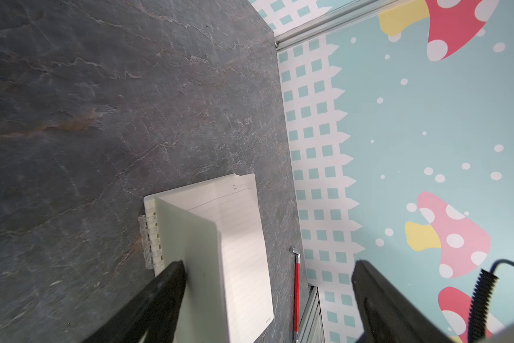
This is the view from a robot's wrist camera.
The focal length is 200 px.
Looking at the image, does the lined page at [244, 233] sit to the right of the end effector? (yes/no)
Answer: no
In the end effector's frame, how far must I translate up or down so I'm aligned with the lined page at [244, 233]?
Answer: Go 14.8 cm down.
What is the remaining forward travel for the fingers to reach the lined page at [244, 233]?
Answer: Still 17.1 cm.
